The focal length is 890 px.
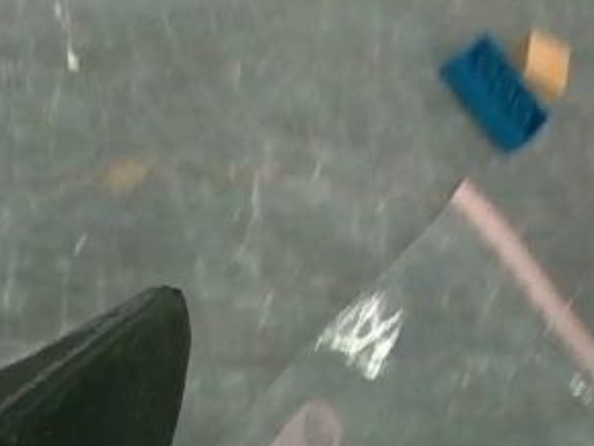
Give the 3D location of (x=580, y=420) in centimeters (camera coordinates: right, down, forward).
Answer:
(15.5, 10.8, 47.0)

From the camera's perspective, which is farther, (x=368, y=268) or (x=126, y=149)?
(x=368, y=268)

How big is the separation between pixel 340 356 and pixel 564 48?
269 mm

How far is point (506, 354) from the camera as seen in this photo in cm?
46.4

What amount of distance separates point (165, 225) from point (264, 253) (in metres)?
0.047

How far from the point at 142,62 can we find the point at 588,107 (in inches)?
11.16

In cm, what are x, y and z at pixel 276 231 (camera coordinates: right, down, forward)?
(-0.8, 0.4, 43.1)

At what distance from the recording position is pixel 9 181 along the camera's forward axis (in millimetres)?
387

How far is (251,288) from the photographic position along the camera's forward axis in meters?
0.417

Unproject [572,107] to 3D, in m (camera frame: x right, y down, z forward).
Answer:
(0.175, -0.073, 0.542)

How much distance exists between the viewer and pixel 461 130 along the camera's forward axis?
1.629 ft

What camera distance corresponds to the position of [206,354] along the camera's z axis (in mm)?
398

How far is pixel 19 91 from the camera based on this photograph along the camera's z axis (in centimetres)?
40.0

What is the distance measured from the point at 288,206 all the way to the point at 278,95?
59 mm

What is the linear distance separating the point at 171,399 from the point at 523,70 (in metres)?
0.400

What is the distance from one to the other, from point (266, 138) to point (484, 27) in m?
0.175

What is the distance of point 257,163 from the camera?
43.7 centimetres

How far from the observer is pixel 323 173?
0.450m

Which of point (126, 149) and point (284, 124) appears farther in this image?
point (284, 124)

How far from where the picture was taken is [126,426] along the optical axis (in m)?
0.127
